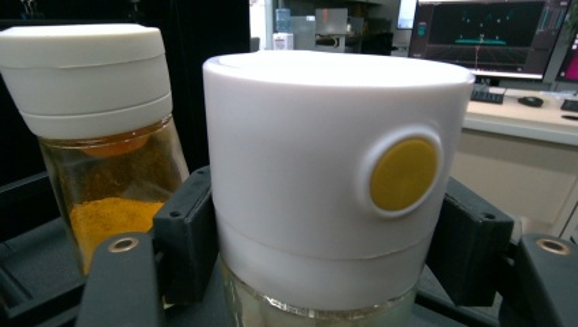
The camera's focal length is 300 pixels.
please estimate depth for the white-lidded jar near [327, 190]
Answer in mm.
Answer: 53 mm.
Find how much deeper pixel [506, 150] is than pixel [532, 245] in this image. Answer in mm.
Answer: 1127 mm.
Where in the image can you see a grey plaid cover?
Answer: There isn't a grey plaid cover in this view.
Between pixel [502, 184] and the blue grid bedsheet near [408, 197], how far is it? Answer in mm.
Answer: No blue grid bedsheet in view, so I can't say.
